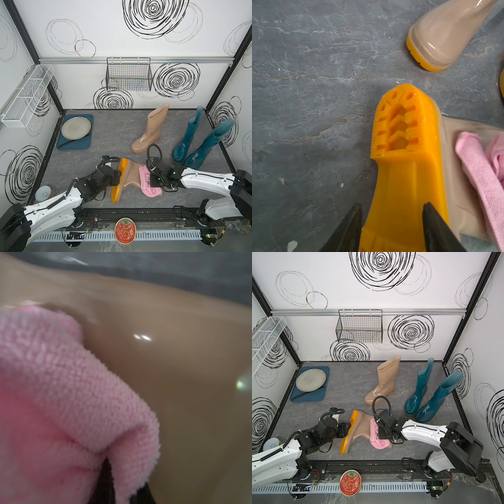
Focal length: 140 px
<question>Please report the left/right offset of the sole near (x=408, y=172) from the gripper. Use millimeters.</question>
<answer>Right 11 millimeters</answer>
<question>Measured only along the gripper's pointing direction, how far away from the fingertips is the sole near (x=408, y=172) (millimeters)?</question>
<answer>About 23 millimeters</answer>
